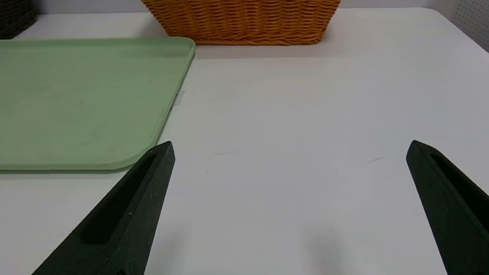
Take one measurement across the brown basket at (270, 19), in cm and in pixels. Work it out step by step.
Actual size ≈ 23.8 cm
Edges: (156, 18), (330, 18)
Size in the image = 330 - 156 = 174 px
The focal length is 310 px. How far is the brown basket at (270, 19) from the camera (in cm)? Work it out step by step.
Distance from the camera = focal length × actual size / size in the image = 310 × 23.8 / 174 = 42.4 cm
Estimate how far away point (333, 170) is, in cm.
25.3
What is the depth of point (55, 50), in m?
0.45
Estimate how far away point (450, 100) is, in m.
0.33
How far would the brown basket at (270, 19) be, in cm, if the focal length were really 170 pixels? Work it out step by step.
Distance from the camera = focal length × actual size / size in the image = 170 × 23.8 / 174 = 23.3 cm
